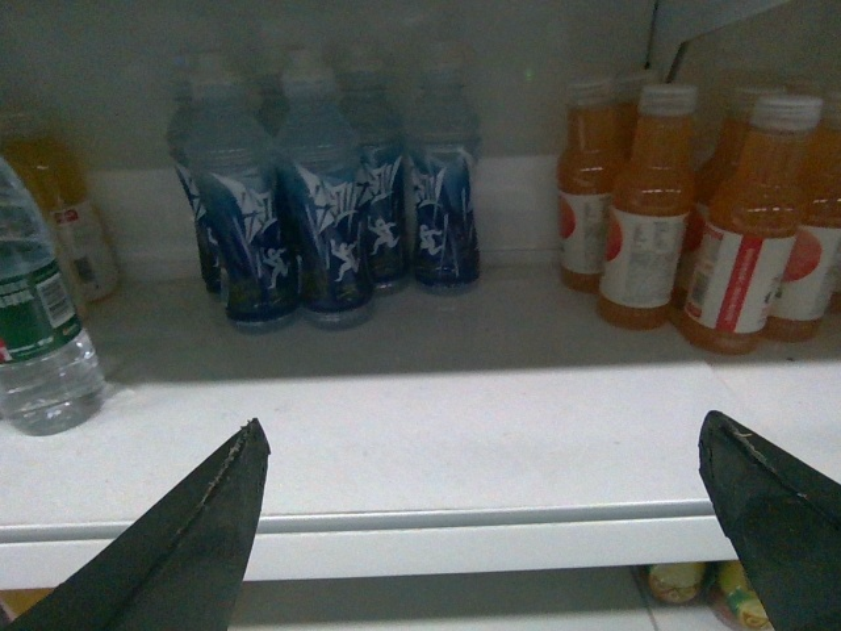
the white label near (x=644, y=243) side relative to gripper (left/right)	right
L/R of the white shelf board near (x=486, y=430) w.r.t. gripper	right
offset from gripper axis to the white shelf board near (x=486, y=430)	right: 29 millimeters; down: 175 millimeters
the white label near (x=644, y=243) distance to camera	433 millimeters
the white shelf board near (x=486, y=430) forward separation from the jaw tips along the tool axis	203 millimeters
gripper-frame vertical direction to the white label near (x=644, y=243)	down
